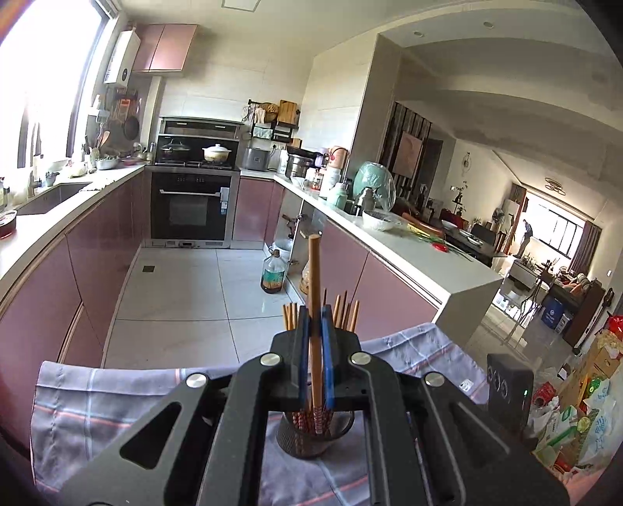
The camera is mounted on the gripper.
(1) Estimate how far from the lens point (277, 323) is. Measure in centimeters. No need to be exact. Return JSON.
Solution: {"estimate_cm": 157}
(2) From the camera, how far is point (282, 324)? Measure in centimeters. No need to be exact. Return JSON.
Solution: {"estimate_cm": 157}
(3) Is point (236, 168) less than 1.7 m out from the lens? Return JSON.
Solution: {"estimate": false}
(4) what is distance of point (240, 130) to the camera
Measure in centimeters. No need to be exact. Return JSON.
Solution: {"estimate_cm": 234}
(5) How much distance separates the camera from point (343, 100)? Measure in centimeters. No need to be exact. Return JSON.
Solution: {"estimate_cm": 175}
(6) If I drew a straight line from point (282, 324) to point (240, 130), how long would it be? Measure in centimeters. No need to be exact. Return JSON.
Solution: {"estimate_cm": 208}
